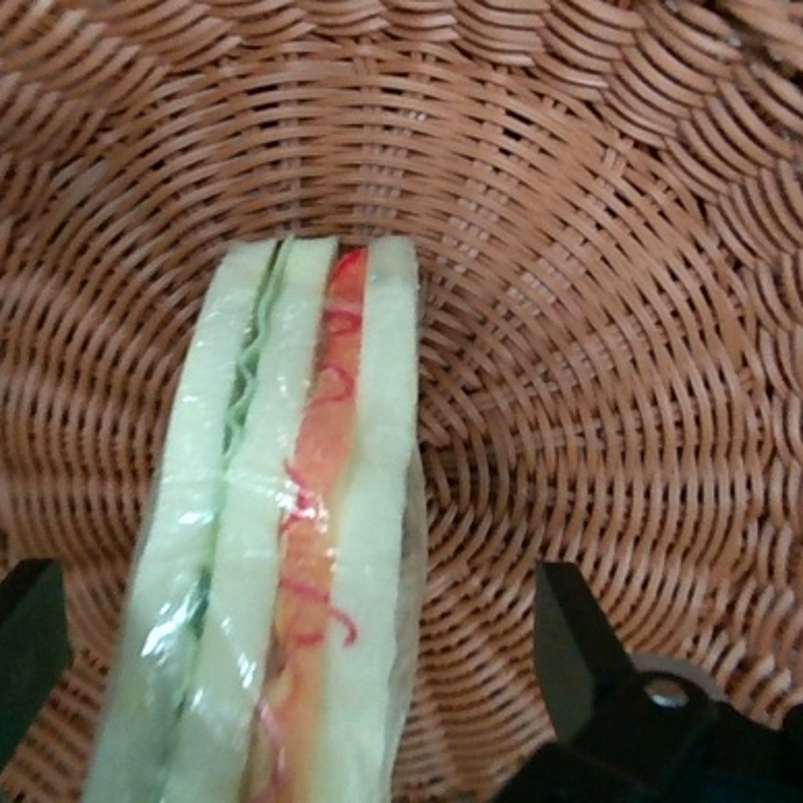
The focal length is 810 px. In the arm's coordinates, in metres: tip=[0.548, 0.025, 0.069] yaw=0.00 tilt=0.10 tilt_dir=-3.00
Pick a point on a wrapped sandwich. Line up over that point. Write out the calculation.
Wrapped sandwich: at (288, 555)
Going straight down, the gripper lands at: (306, 574)
Offset right in the image: about 0.000 m
Offset up in the image: about 0.012 m
Image right, in the arm's axes = (cos(yaw), sin(yaw)) = (cos(0.00), sin(0.00)) = (1.000, 0.000)
Image up, in the arm's axes = (-sin(yaw), cos(yaw)) = (0.000, 1.000)
Move = offset right * image right + offset up * image up = 0.000 * (1.000, 0.000) + 0.012 * (0.000, 1.000) = (0.000, 0.012) m
Goal = tip + move = (0.548, 0.025) + (0.000, 0.012) = (0.548, 0.037) m
Length of the move = sqrt(0.000^2 + 0.012^2) = 0.012 m
Lined up to begin with (within 0.02 m)? 0.012 < 0.02, so yes
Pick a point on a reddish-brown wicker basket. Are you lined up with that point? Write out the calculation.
Reddish-brown wicker basket: at (692, 265)
Going straight down, the gripper lands at: (306, 574)
Offset right in the image: about 0.090 m
Offset up in the image: about 0.056 m
Image right, in the arm's axes = (cos(yaw), sin(yaw)) = (cos(0.00), sin(0.00)) = (1.000, 0.000)
Image up, in the arm's axes = (-sin(yaw), cos(yaw)) = (0.000, 1.000)
Move = offset right * image right + offset up * image up = 0.090 * (1.000, 0.000) + 0.056 * (0.000, 1.000) = (0.090, 0.056) m
Goal = tip + move = (0.548, 0.025) + (0.090, 0.056) = (0.638, 0.081) m
Length of the move = sqrt(0.090^2 + 0.056^2) = 0.106 m
Lined up (within 0.02 m)? 0.106 >= 0.02, so no
